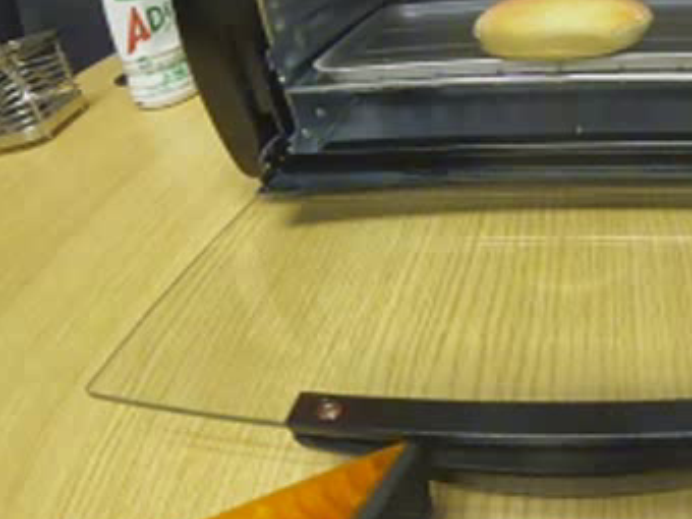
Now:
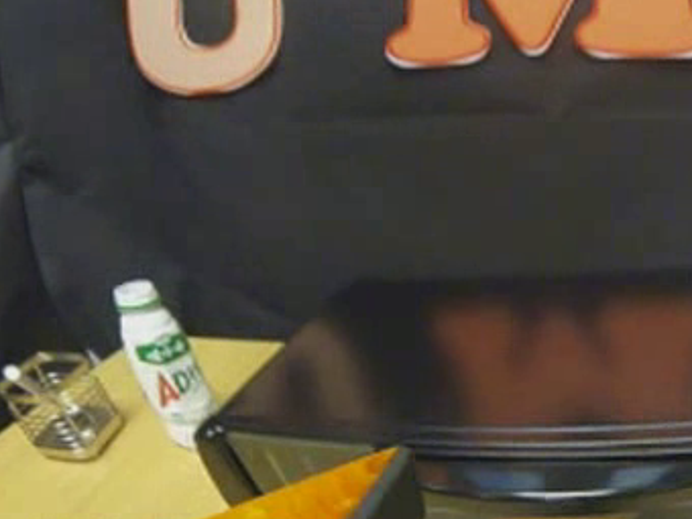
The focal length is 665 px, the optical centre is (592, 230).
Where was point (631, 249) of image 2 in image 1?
out of view
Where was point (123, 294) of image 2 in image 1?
out of view
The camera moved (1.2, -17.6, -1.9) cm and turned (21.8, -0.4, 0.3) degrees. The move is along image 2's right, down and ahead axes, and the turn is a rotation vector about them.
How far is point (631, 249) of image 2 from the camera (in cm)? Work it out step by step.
Match in image 1: out of view, so can't triangulate
Depth ≈ 76.8 cm
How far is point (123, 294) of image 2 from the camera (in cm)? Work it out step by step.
Match in image 1: out of view, so can't triangulate
Depth ≈ 45.8 cm
